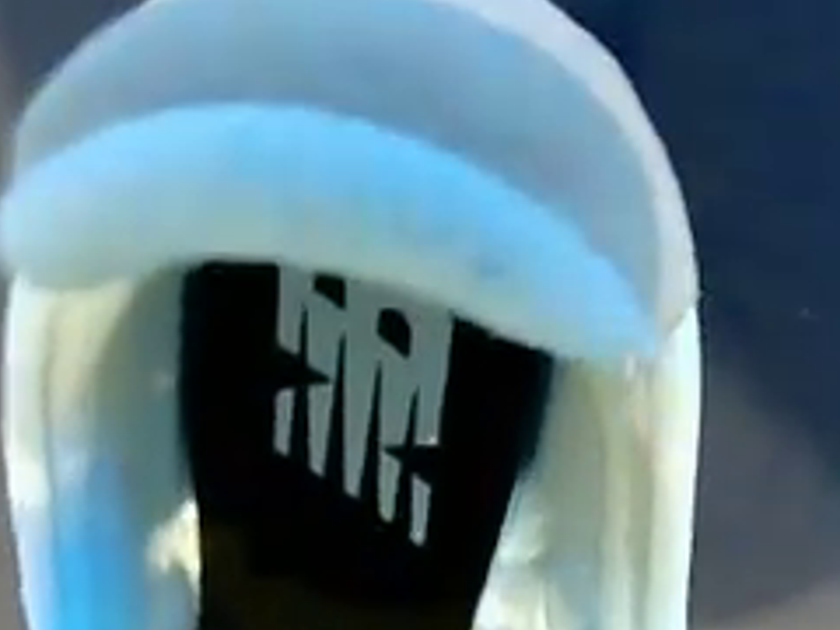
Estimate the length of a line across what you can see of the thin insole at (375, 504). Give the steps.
Physical size ≈ 5.6 cm
Edges: (197, 504), (509, 504)
Size in the image = 509 - 197 = 312 px
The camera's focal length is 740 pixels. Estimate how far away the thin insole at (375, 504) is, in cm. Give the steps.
Distance from the camera = focal length * physical size / size in the image = 740 * 5.6 / 312 = 13.3 cm
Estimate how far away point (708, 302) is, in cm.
16.0
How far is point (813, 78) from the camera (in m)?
0.141
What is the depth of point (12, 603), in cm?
18.9
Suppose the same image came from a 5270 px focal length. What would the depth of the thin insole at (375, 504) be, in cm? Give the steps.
Distance from the camera = focal length * physical size / size in the image = 5270 * 5.6 / 312 = 94.6 cm
